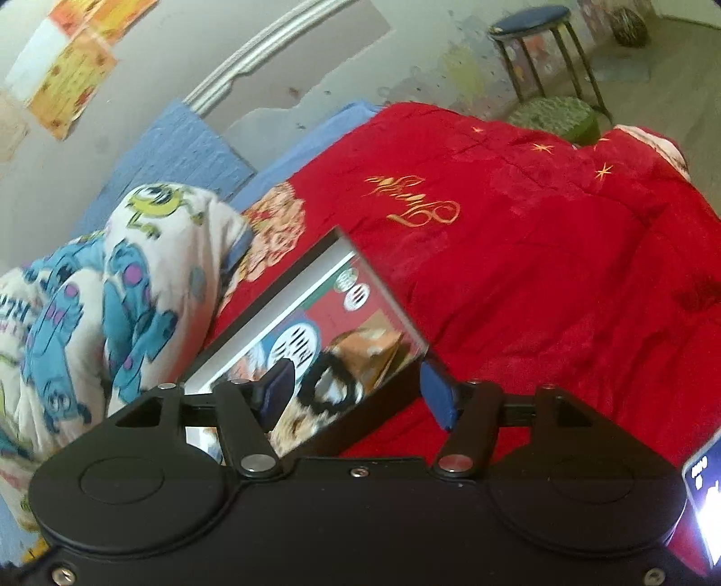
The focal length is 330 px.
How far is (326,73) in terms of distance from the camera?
977 mm

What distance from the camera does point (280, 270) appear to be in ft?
1.55

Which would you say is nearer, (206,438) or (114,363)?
(206,438)

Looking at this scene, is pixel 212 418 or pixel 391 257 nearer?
pixel 212 418

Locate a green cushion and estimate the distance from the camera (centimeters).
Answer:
(559, 116), 72.1 centimeters

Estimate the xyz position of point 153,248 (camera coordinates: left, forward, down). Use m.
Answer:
(0.321, 0.456, -0.055)

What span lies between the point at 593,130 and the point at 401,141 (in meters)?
0.62

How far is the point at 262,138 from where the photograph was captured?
104.5 cm

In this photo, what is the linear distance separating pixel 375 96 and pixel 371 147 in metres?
0.65

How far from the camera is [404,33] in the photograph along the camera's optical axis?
948 millimetres

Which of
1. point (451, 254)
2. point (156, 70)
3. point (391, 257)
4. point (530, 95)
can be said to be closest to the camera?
point (451, 254)

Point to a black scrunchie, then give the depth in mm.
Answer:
[330, 383], 270 mm

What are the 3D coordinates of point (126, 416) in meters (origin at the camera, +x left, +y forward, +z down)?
(0.058, 0.065, 0.033)

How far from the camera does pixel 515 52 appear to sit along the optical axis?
99.5 cm

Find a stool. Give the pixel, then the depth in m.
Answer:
(536,26), 0.644 m

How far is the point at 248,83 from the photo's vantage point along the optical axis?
92.8 centimetres

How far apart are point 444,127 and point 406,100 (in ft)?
2.46

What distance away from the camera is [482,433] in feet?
0.21

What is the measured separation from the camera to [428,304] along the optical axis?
0.27 metres

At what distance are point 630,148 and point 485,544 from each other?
31.5cm
